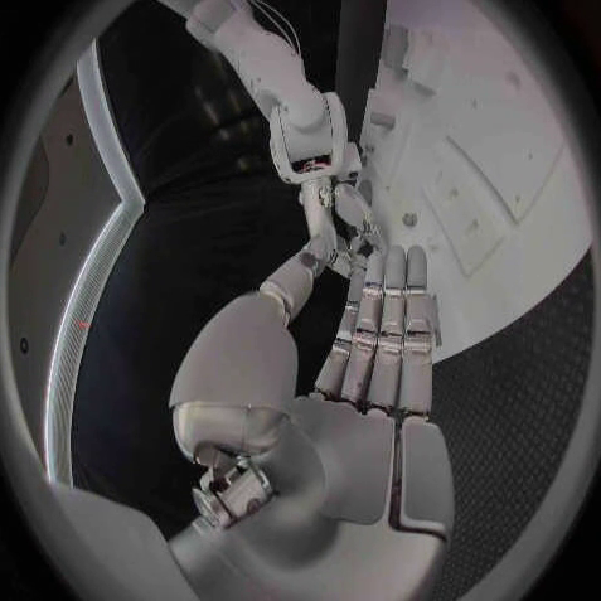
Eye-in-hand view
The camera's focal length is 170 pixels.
> does point (265,171) sit further than 2.3 meters away from the lens
nope
> Guess how far point (246,202) is from the lens. (Unit: m)
1.189 meters
> How far off is point (394,155) from whoever took this picture in m?
0.203 meters
> From the camera's point of view, is point (209,285) or point (445,393) farther away?
point (209,285)
> Let me check the distance from point (440,373) to point (394,155). (Unit: m)
0.258 meters
> 0.1 meters — is point (440,373) closer than that to the camera?
nope
> Estimate the camera's range to point (430,137). (Unit: m)
0.134 meters
> distance point (265,171) and point (246,202)
(Unit: m)
0.394 meters
